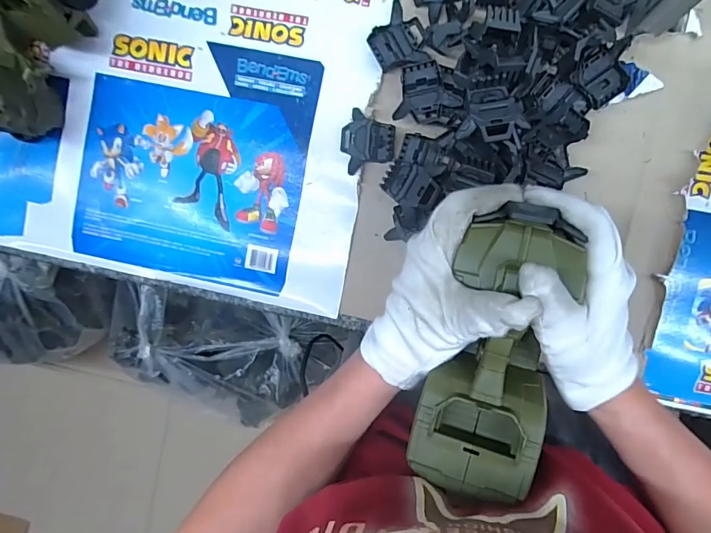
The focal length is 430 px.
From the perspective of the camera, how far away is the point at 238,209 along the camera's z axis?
499 millimetres

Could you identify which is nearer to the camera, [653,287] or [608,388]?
[608,388]

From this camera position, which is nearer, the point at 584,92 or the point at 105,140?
the point at 584,92

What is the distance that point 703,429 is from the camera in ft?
2.814

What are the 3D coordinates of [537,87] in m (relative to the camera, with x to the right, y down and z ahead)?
(0.181, -0.177, 0.413)

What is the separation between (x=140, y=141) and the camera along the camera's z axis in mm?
516

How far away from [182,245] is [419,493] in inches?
14.98

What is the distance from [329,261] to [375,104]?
176mm

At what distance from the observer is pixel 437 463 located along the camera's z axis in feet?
0.890

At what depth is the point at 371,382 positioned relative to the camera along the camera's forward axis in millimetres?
299

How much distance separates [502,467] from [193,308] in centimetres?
86.8

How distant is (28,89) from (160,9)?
0.159 meters

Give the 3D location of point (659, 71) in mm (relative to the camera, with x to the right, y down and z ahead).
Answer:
(303, -194, 405)

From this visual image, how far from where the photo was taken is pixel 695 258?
16.10 inches

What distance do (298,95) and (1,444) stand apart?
5.129 feet

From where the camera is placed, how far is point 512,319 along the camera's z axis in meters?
0.211

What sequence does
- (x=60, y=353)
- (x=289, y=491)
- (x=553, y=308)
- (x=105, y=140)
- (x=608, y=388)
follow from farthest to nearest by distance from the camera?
1. (x=60, y=353)
2. (x=105, y=140)
3. (x=289, y=491)
4. (x=608, y=388)
5. (x=553, y=308)

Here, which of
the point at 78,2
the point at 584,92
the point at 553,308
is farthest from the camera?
the point at 78,2

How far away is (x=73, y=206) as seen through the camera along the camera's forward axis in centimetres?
53.8

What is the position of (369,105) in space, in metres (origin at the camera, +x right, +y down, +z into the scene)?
(0.016, -0.170, 0.458)

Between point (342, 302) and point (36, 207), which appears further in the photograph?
point (36, 207)

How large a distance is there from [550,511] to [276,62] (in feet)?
1.573

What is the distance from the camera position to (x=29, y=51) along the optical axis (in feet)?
1.717
